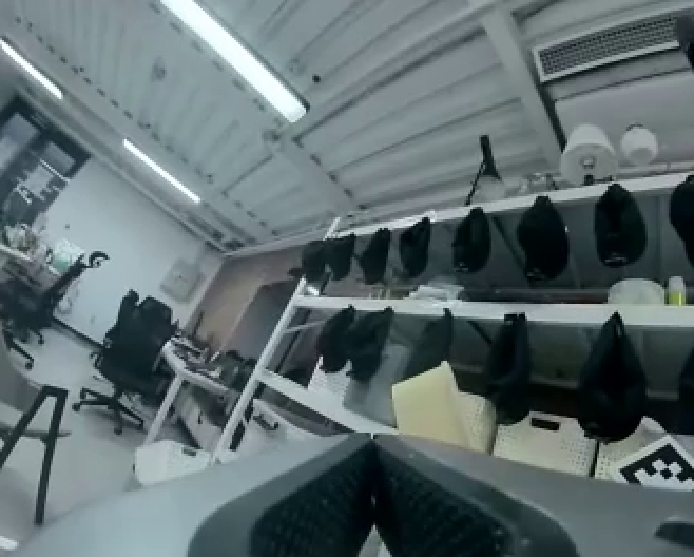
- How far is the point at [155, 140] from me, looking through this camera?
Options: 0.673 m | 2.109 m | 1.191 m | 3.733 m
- 3.733 m
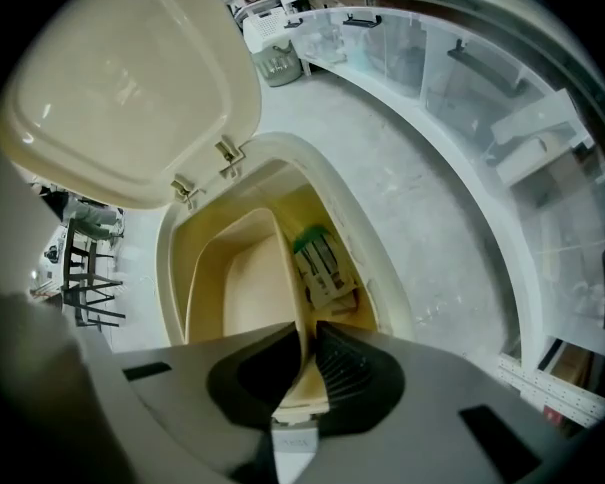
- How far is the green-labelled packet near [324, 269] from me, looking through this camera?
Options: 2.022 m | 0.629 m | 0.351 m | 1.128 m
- 0.351 m
